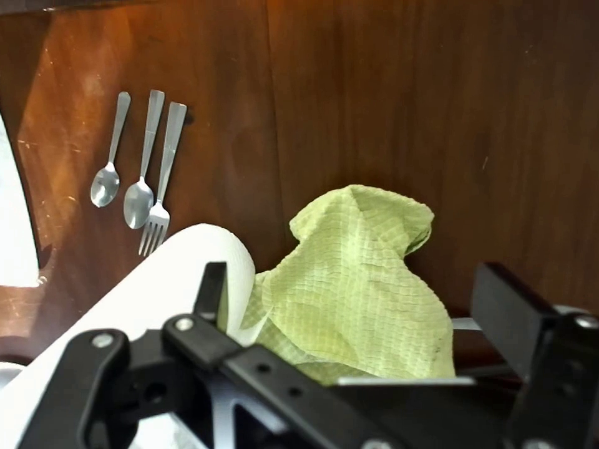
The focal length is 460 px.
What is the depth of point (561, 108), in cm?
46.3
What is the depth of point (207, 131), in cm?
50.8
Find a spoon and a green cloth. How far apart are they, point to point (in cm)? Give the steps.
Spoon: pixel (140, 192), depth ~ 53.5 cm
Green cloth: pixel (355, 317), depth ~ 51.0 cm
Difference across the image ~ 28.5 cm
Depth difference = 53.5 - 51.0 = 2.5 cm
Total distance = sqrt(difference across the image**2 + depth difference**2) = sqrt(28.5**2 + 2.5**2) = 28.6 cm
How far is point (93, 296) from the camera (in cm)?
60.8
